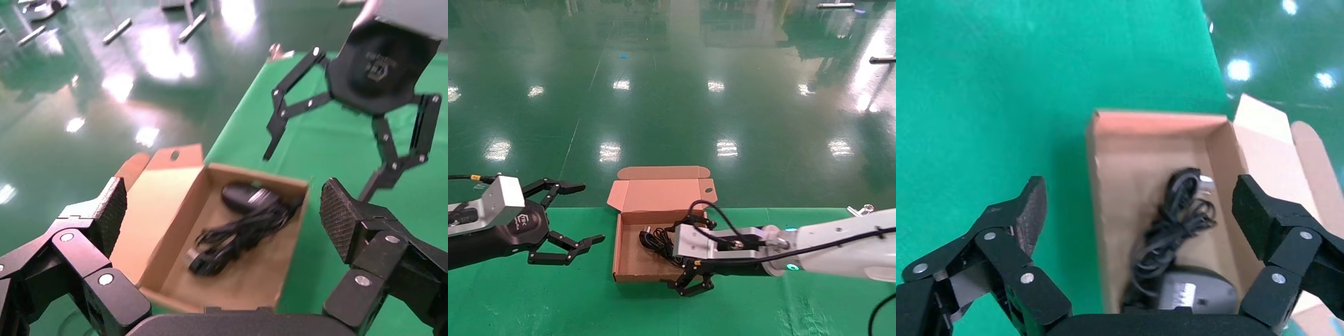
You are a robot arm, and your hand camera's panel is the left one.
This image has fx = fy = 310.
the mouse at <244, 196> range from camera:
508 mm
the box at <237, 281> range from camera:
442 mm
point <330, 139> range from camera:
603 mm
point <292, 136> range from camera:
625 mm
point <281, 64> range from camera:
808 mm
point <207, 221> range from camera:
519 mm
